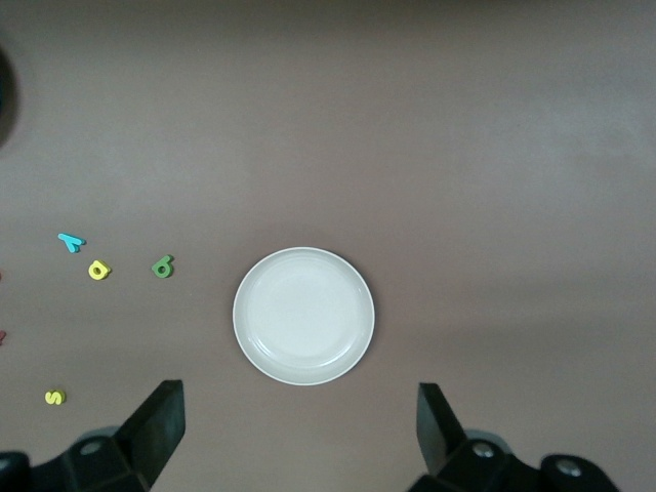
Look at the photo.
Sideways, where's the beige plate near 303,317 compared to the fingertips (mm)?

24 mm to the left.

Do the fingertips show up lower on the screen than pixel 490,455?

No.

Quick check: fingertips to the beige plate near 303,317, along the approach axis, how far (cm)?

Roughly 40.3 cm.

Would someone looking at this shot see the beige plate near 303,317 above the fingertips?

Yes.

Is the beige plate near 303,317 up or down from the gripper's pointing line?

Down.

